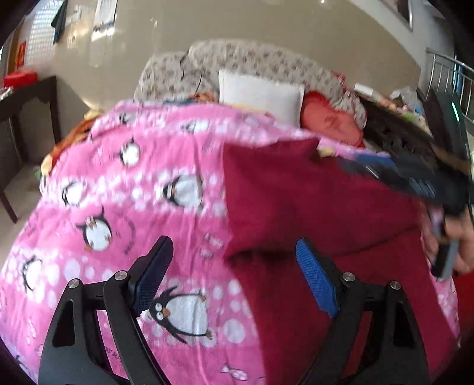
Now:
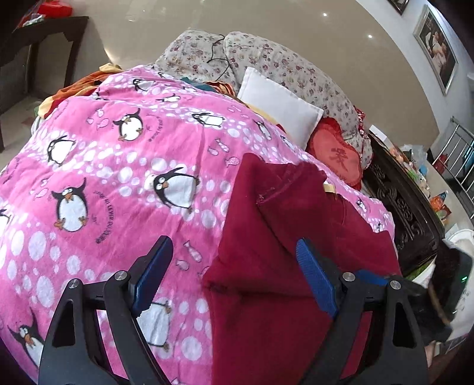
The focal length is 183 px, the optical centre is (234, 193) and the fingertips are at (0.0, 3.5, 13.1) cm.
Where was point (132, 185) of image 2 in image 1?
[145, 200]
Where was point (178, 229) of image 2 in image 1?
[195, 225]
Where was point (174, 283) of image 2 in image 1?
[202, 272]
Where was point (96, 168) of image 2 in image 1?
[110, 196]
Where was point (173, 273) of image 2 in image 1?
[199, 264]
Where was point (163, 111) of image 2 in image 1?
[154, 132]
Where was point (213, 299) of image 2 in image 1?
[242, 277]
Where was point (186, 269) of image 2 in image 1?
[210, 257]
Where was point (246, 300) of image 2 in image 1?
[275, 270]
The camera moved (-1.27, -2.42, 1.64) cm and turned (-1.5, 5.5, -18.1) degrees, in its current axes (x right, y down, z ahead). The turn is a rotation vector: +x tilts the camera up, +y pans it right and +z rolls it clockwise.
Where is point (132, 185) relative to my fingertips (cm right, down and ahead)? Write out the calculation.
Match in image 1: (145, 200)
Lens distortion: large, but it mostly cancels out here
With the camera's turn undone = (145, 200) rotated by (1.5, -5.5, 18.1) degrees = (125, 163)
Disparity in y = 163 - 185 = -22 px
Pixels from centre = 163 - 193 = -30 px
Depth = (focal length * move down - pixels from centre * move ahead) / disparity = (183 * (-2.42) - (-30) * 1.64) / (-22) = (-442.86 - (-49.2)) / (-22) = -393.66 / (-22) = 17.9 cm
Right of the camera: about -11.1 cm
Down from the camera: about -0.9 cm
Offset = (right, down, depth) - fingertips = (-11.1, -0.9, 17.9) - (0.0, 3.5, 13.1) = (-11.1, -4.4, 4.8) cm
Between the fingers? no
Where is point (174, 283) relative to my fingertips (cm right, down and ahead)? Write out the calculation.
Match in image 1: (202, 272)
Lens distortion: too large to triangulate
Depth by eye: about 14.3 cm
Right of the camera: about -5.4 cm
Down from the camera: about 8.0 cm
Offset = (right, down, depth) - fingertips = (-5.4, 8.0, 14.3) - (0.0, 3.5, 13.1) = (-5.4, 4.5, 1.2) cm
Between the fingers? no
